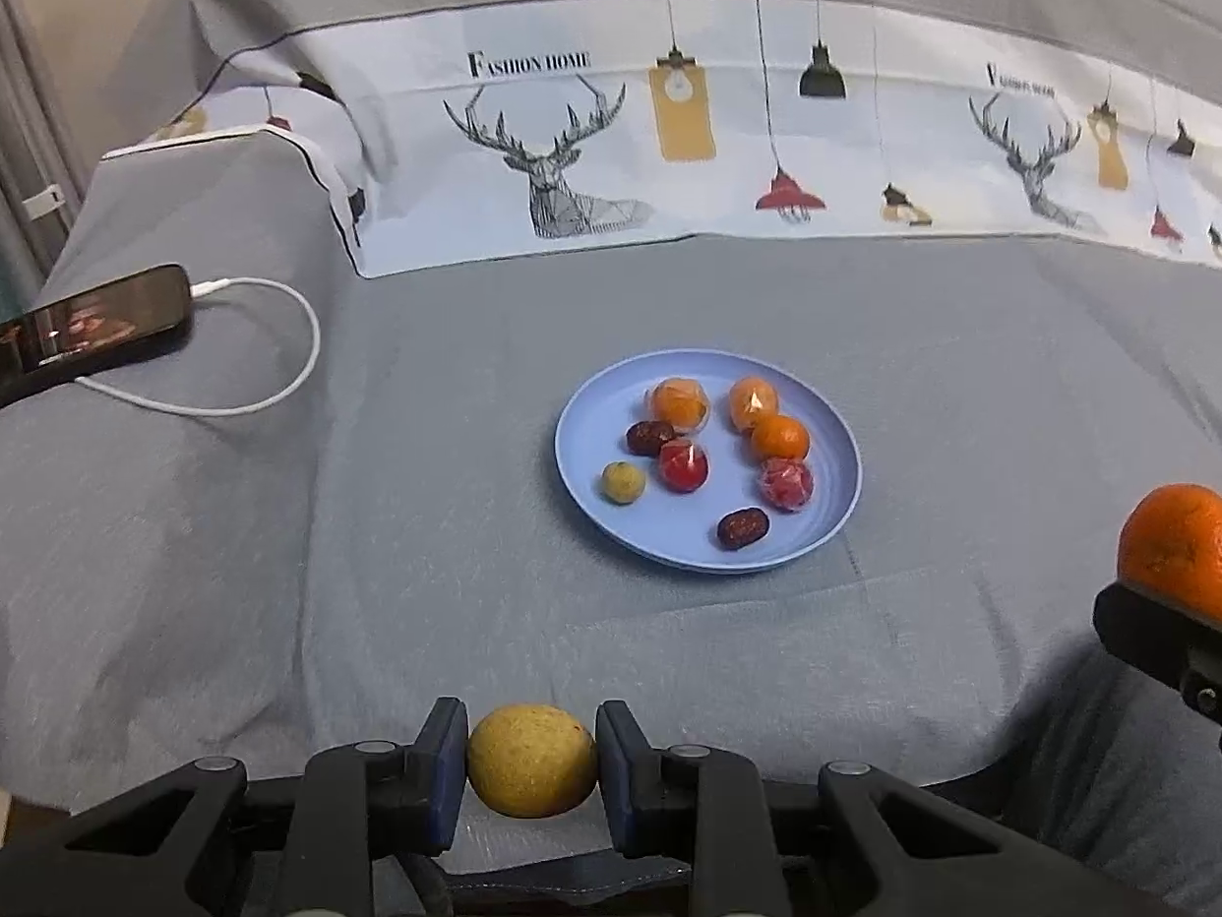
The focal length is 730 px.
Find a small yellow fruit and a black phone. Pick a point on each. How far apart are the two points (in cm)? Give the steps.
Small yellow fruit: pixel (529, 761), depth ≈ 12.7 cm
Black phone: pixel (61, 339), depth ≈ 32.9 cm
Offset across the image ≈ 29.9 cm
Depth offset = 32.9 − 12.7 = 20.2 cm
Straight-line distance = √(offset across the image² + depth offset²) = √(29.9² + 20.2²) = 36.1 cm
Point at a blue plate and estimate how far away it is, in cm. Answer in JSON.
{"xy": [828, 513], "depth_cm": 42.9}
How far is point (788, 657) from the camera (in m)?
0.383
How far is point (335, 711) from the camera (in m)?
0.382
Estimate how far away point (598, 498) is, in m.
0.453
